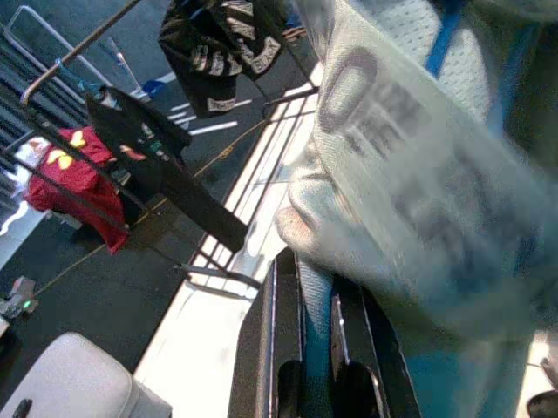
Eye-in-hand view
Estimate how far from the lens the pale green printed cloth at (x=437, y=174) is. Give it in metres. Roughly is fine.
0.07 metres
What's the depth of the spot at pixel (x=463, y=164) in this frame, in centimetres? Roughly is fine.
7 centimetres
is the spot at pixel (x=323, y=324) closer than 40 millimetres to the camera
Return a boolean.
false
